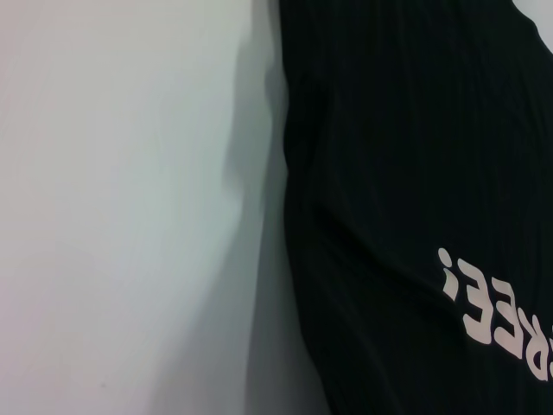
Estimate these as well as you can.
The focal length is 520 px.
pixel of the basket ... not in view
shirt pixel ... column 406, row 174
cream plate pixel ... not found
